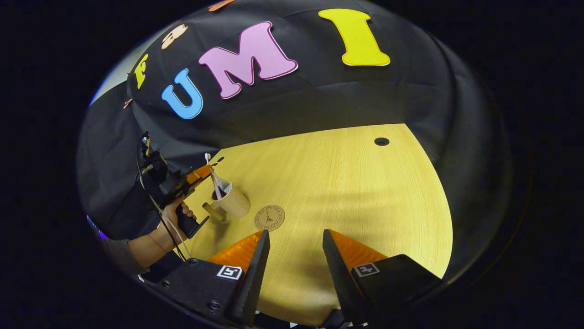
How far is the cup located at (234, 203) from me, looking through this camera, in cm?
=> 36.8
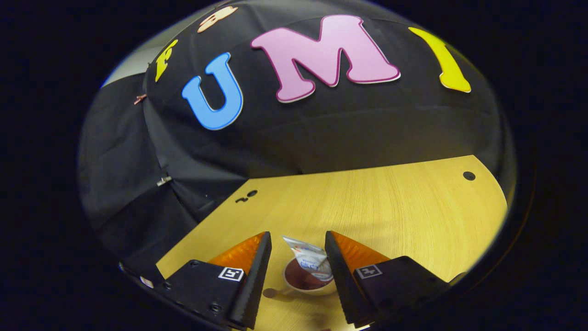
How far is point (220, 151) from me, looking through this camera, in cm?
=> 64.4
